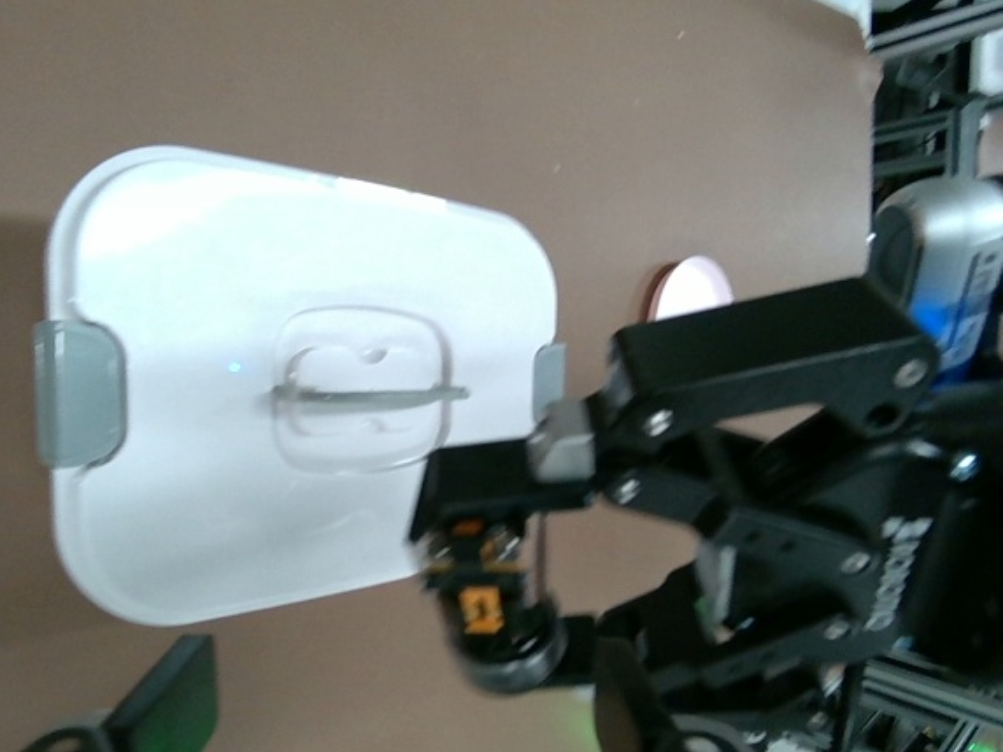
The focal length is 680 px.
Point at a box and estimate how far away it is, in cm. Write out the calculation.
Location: (230, 467)
Edges: (240, 612), (323, 176)
Size in the image = sqrt((323 - 240)^2 + (612 - 176)^2) = 444 px
Physical size: about 23.7 cm
Distance from the camera = focal length * physical size / size in the image = 680 * 23.7 / 444 = 36.3 cm
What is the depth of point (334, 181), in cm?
37.0
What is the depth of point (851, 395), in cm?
20.1
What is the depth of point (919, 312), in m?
0.261
